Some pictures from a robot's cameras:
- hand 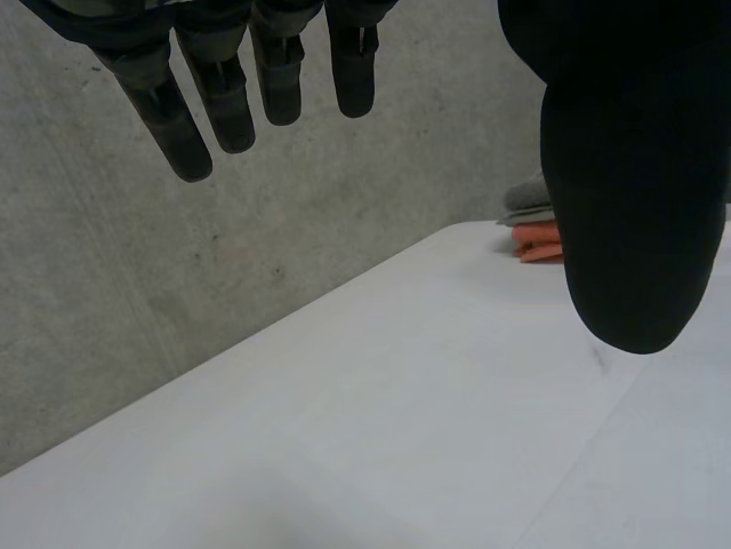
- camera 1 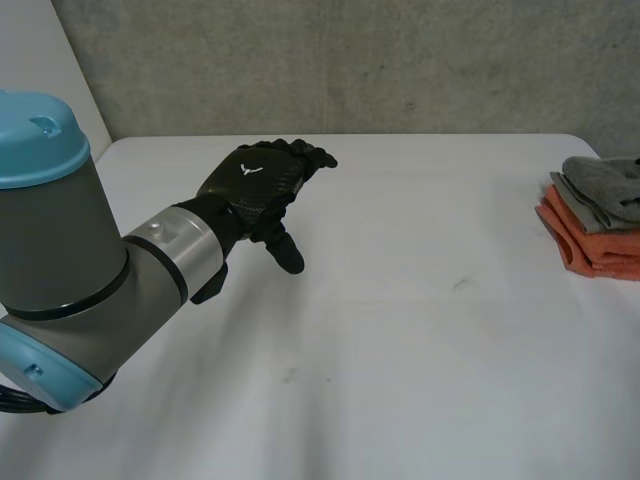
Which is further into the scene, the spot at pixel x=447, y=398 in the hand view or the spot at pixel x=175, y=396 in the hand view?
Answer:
the spot at pixel x=175, y=396 in the hand view
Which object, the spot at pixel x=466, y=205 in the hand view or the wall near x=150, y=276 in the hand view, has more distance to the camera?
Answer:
the spot at pixel x=466, y=205 in the hand view
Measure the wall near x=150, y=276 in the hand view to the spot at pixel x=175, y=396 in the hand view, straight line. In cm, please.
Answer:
17.3 centimeters
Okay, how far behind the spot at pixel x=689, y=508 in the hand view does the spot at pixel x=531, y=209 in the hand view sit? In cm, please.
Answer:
38.3 centimeters
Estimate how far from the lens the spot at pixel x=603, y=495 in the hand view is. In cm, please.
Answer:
26.5 centimeters
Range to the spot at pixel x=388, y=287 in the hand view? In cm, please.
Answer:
73.1 centimeters
